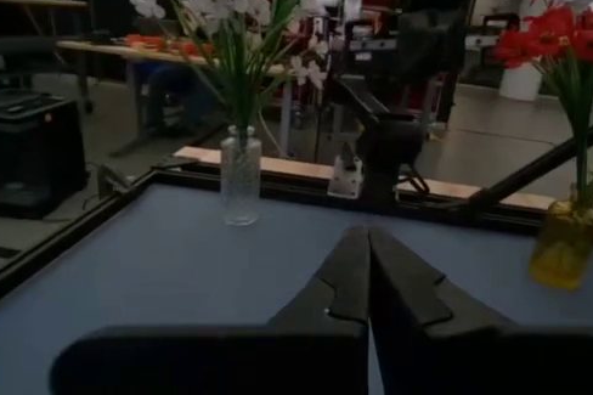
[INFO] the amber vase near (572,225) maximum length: 10.9 centimetres
